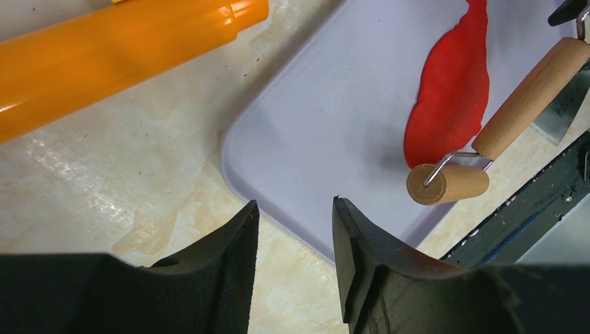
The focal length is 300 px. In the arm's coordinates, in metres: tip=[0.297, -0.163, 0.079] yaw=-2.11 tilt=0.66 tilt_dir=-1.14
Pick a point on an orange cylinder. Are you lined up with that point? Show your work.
Orange cylinder: pixel (74, 62)
Spot straight below the gripper: (261, 165)
Error right in the picture ≈ -0.086 m
Error up in the picture ≈ 0.068 m
Picture right, in the arm's axes = (cos(yaw), sin(yaw)) = (cos(-2.11), sin(-2.11)) = (-0.513, -0.858)
Picture up, in the arm's axes = (-sin(yaw), cos(yaw)) = (0.858, -0.513)
Move = error right × picture right + error up × picture up = -0.086 × (-0.513, -0.858) + 0.068 × (0.858, -0.513) = (0.102, 0.039) m
Target = tip + move = (0.297, -0.163) + (0.102, 0.039) = (0.399, -0.124) m
Distance to move = √(0.102² + 0.039²) = 0.109 m
Lined up (within 0.02 m)? 0.109 ≥ 0.02, so no
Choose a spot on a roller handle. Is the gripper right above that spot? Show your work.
Roller handle: pixel (566, 57)
Spot straight below the gripper: (261, 165)
Error right in the picture ≈ 0.186 m
Error up in the picture ≈ 0.071 m
Picture right, in the arm's axes = (cos(yaw), sin(yaw)) = (cos(-2.11), sin(-2.11)) = (-0.513, -0.858)
Picture up, in the arm's axes = (-sin(yaw), cos(yaw)) = (0.858, -0.513)
Move = error right × picture right + error up × picture up = 0.186 × (-0.513, -0.858) + 0.071 × (0.858, -0.513) = (-0.035, -0.196) m
Target = tip + move = (0.297, -0.163) + (-0.035, -0.196) = (0.262, -0.359) m
Distance to move = √((-0.035)² + (-0.196)²) = 0.199 m
Lined up (within 0.02 m)? 0.199 ≥ 0.02, so no
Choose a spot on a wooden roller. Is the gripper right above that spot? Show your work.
Wooden roller: pixel (460, 182)
Spot straight below the gripper: (261, 165)
Error right in the picture ≈ 0.151 m
Error up in the picture ≈ -0.022 m
Picture right, in the arm's axes = (cos(yaw), sin(yaw)) = (cos(-2.11), sin(-2.11)) = (-0.513, -0.858)
Picture up, in the arm's axes = (-sin(yaw), cos(yaw)) = (0.858, -0.513)
Move = error right × picture right + error up × picture up = 0.151 × (-0.513, -0.858) + (-0.022) × (0.858, -0.513) = (-0.096, -0.118) m
Target = tip + move = (0.297, -0.163) + (-0.096, -0.118) = (0.201, -0.281) m
Distance to move = √((-0.096)² + (-0.118)²) = 0.152 m
Lined up (within 0.02 m)? 0.152 ≥ 0.02, so no
